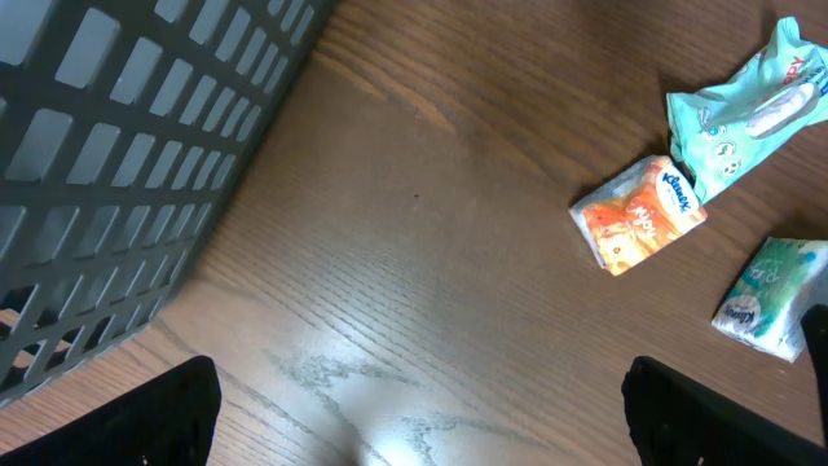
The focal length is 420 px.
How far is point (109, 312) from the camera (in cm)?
23.2
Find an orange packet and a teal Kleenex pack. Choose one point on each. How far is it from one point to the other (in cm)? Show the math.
Orange packet: at (639, 212), depth ≈ 27.2 cm
Teal Kleenex pack: at (734, 121), depth ≈ 26.5 cm
Gap in the image plane ≈ 8.2 cm
Depth gap = 27.2 - 26.5 = 0.7 cm
Distance = √(gap in the image plane² + depth gap²) = √(8.2² + 0.7²) = 8.2 cm
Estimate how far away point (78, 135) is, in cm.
14.8
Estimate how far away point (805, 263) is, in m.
0.26
